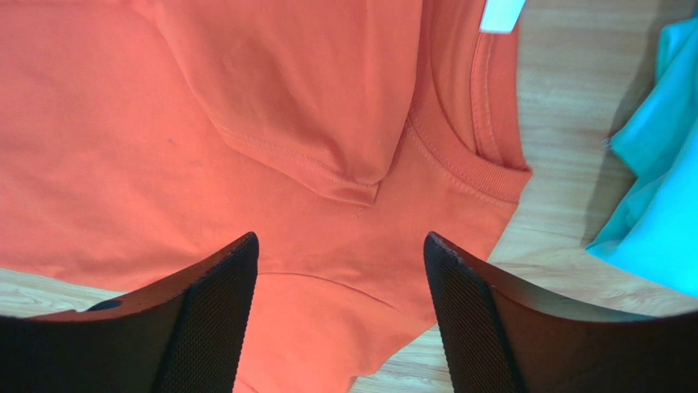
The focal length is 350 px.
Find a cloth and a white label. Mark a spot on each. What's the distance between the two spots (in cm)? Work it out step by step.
Cloth: pixel (643, 243), depth ≈ 18.5 cm
White label: pixel (493, 15), depth ≈ 19.3 cm
Gap across the image ≈ 14.7 cm
Depth gap = 19.3 - 18.5 = 0.8 cm
Straight-line distance = sqrt(gap across the image^2 + depth gap^2) = sqrt(14.7^2 + 0.8^2) = 14.7 cm
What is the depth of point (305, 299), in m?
0.267
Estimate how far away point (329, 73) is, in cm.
21.6
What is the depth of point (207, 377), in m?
0.094
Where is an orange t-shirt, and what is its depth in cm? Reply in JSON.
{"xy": [301, 121], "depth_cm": 22.7}
